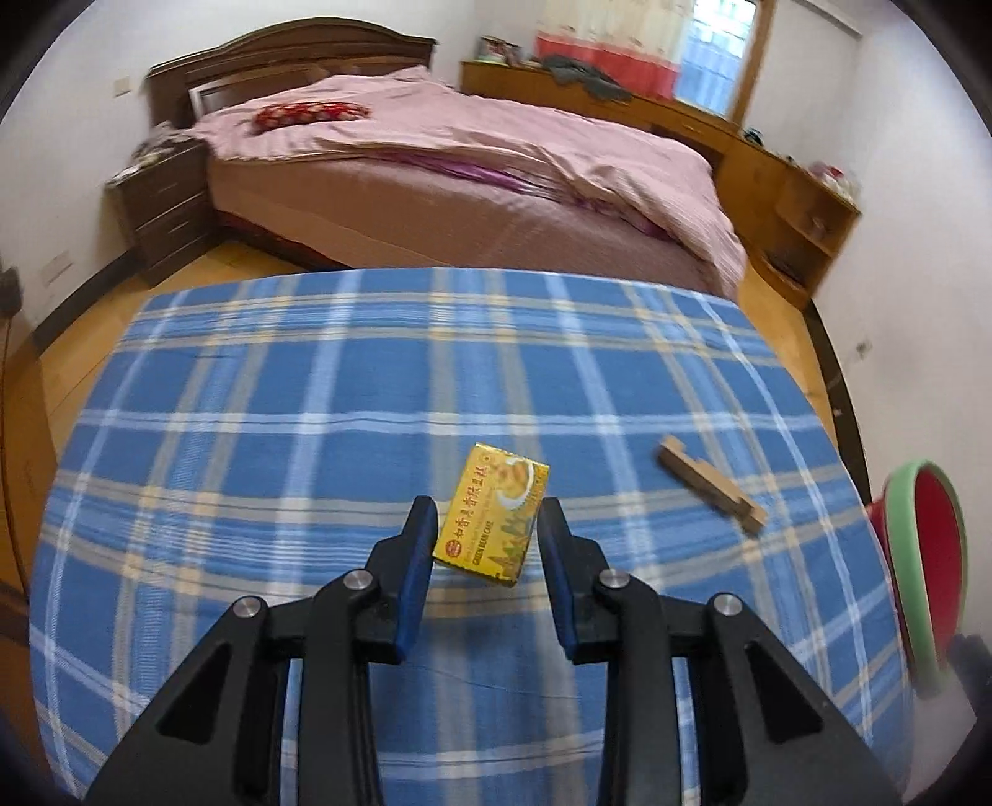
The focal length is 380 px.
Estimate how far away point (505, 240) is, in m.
0.74
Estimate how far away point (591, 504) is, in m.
0.17
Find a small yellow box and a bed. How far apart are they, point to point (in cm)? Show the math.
Small yellow box: pixel (494, 514), depth ≈ 11.4 cm
Bed: pixel (496, 167), depth ≈ 71.3 cm
Gap in the image plane ≈ 56.2 cm
Depth gap = 71.3 − 11.4 = 59.9 cm
Distance = √(gap in the image plane² + depth gap²) = √(56.2² + 59.9²) = 82.1 cm
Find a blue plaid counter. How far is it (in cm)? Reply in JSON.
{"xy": [309, 403], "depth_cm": 17.9}
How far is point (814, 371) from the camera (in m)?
1.34
